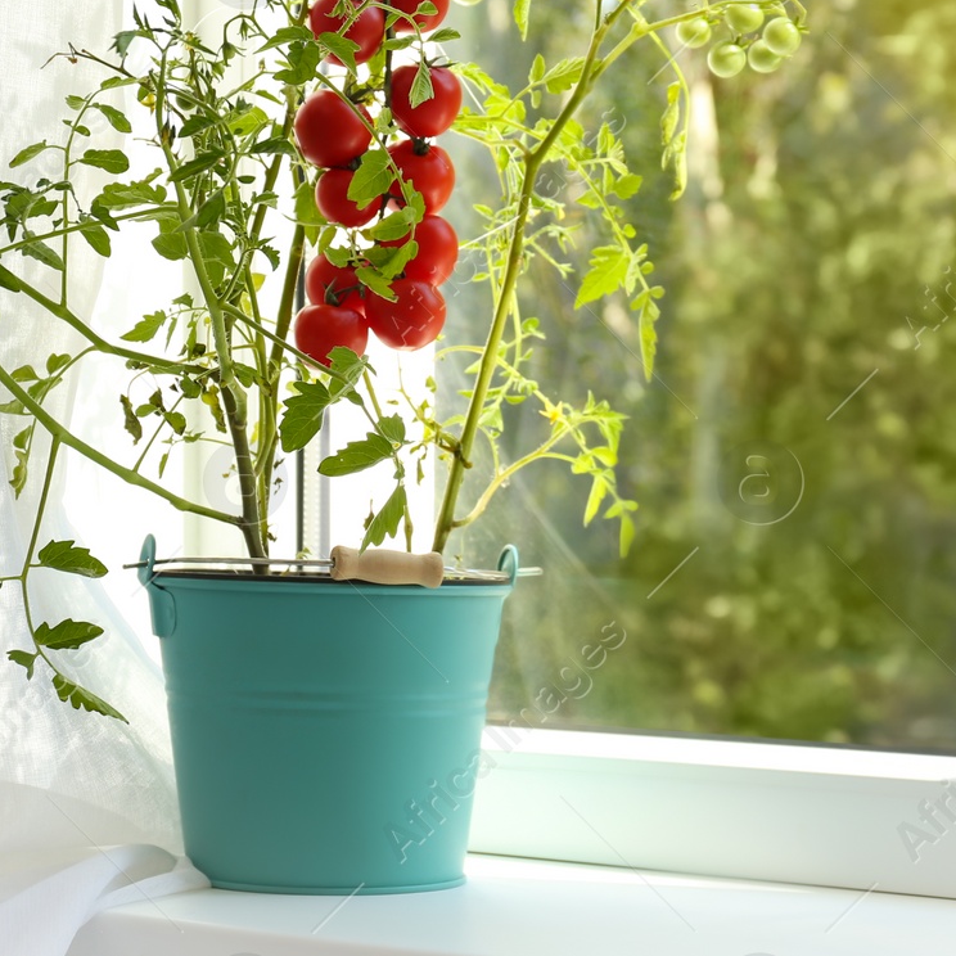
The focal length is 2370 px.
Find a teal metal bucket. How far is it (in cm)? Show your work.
Location: (325, 722)
Opposite edges: (140, 578), (469, 812)
Size in the image = √((469 − 140)² + (812 − 578)²) = 404 px
True size ≈ 16.2 cm
Depth = focal length × true size / size in the image = 2370 × 16.2 / 404 = 95.0 cm
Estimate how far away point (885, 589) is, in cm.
102.6
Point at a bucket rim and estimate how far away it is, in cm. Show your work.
Location: (307, 572)
Opposite edges: (126, 568), (537, 572)
Size in the image = √((537 − 126)² + (572 − 568)²) = 411 px
True size ≈ 16.8 cm
Depth = focal length × true size / size in the image = 2370 × 16.8 / 411 = 96.9 cm
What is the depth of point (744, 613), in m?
1.05
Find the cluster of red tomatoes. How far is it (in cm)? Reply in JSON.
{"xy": [411, 167], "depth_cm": 92.7}
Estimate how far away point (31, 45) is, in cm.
99.9
